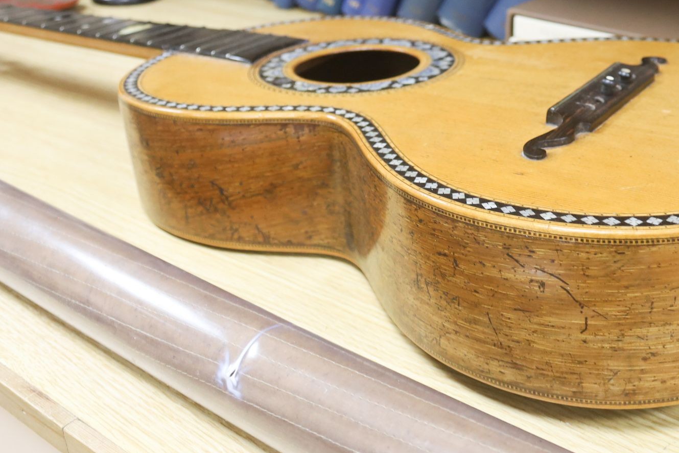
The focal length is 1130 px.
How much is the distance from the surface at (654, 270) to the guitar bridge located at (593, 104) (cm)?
approx 18.8 cm
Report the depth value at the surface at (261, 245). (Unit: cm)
It's roughly 91.9 cm from the lens.
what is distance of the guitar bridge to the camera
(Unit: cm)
Depth: 84.2 cm.
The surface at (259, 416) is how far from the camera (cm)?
Maybe 70.7 cm.
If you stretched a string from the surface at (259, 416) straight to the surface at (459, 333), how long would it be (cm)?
14.3 cm or so.
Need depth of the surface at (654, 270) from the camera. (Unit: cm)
The surface at (654, 270) sits about 69.6 cm away.
